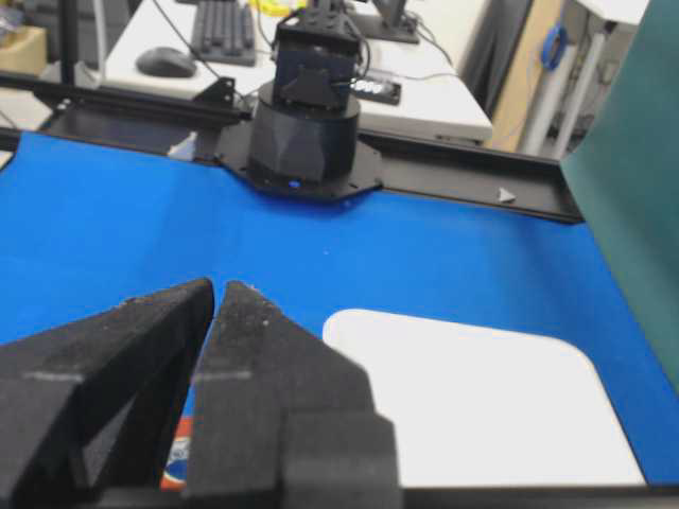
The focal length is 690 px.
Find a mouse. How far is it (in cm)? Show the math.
Location: (166, 62)
Edges: (136, 62), (194, 62)
Size in the image = 194 - 136 = 58 px
Physical size: about 8.9 cm
Depth = focal length * physical size / size in the image = 690 * 8.9 / 58 = 105.9 cm
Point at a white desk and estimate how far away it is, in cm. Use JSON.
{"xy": [424, 100], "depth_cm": 119.6}
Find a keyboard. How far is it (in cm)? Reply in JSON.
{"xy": [220, 30], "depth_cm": 125.8}
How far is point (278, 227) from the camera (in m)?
0.700
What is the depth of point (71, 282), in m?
0.570
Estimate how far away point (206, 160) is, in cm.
78.6
